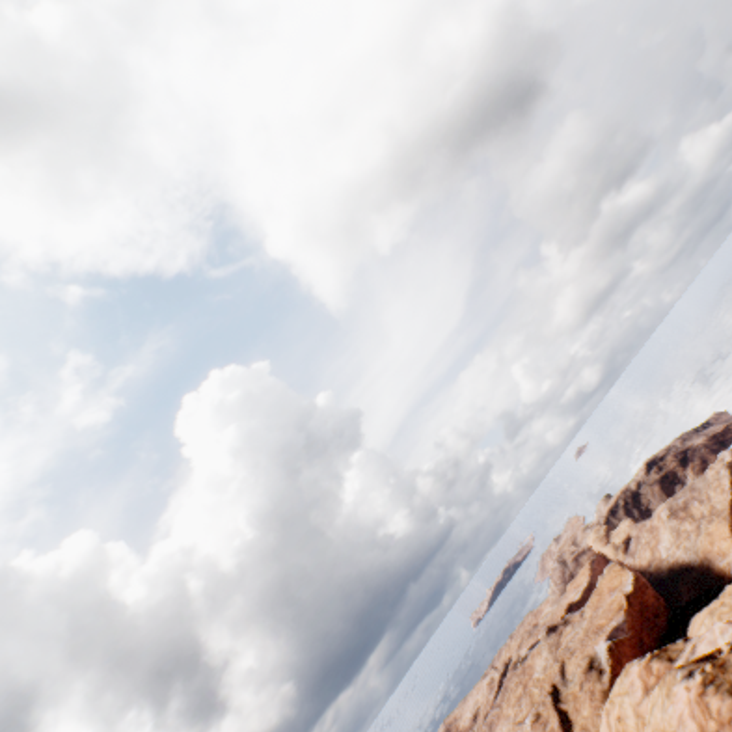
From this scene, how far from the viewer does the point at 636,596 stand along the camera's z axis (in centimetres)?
7253

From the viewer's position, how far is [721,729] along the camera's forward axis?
101 ft

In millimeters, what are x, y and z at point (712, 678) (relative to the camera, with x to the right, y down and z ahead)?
(20024, 18113, 32600)

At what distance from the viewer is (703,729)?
3168 cm

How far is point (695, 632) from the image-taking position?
59.1m

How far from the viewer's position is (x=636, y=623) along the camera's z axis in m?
69.0

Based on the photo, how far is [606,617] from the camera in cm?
7430

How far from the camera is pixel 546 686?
72421 mm

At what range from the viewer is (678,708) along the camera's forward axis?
33.7 m

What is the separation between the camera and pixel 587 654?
66519 mm
